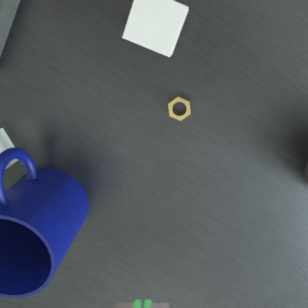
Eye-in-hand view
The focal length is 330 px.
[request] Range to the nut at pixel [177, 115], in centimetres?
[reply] 30.4 cm
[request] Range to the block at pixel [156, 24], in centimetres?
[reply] 25.1 cm
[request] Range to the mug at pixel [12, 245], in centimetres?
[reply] 33.3 cm
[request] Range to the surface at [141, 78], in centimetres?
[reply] 30.4 cm
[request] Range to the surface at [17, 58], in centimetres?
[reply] 31.1 cm
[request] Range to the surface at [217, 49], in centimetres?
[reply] 28.8 cm
